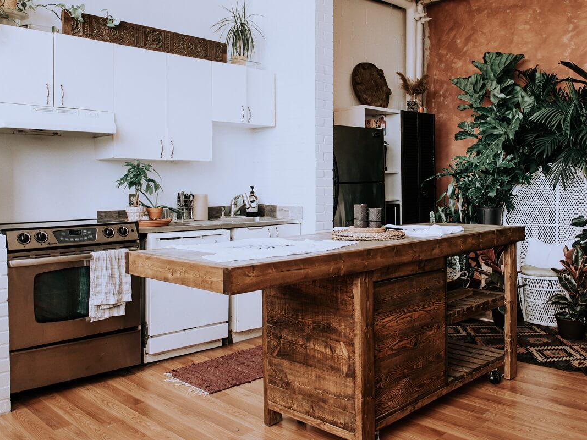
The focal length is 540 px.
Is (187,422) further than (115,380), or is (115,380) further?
(115,380)

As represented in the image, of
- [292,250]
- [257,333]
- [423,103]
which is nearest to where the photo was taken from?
[292,250]

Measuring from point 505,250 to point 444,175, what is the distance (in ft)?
6.65

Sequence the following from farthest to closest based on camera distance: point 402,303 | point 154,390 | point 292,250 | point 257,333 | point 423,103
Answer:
point 423,103
point 257,333
point 154,390
point 402,303
point 292,250

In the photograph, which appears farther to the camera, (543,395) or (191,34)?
(191,34)

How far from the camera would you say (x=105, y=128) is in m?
3.70

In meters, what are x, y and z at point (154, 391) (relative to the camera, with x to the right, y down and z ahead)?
(-0.82, 1.02, 3.24)

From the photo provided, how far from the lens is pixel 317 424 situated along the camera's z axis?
251cm

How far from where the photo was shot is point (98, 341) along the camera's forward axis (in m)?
3.41

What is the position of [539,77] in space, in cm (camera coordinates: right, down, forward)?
(238, -138, 523)

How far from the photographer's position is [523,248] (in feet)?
16.8

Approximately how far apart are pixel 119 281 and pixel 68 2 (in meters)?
2.10

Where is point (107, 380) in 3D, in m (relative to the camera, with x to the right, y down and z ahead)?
(-1.18, 1.01, 3.46)

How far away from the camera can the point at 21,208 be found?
3735 millimetres

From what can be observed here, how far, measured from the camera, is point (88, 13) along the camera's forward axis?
13.0 ft

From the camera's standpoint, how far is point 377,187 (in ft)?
17.5

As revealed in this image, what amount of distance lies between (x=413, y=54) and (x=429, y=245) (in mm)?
4459

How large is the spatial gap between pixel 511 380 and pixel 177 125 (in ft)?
9.65

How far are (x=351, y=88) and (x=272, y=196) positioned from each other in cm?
175

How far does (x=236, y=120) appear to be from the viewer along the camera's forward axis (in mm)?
4590

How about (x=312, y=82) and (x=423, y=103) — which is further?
(x=423, y=103)

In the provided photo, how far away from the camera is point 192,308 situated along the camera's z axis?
392cm

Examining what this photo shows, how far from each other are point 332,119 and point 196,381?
244 centimetres
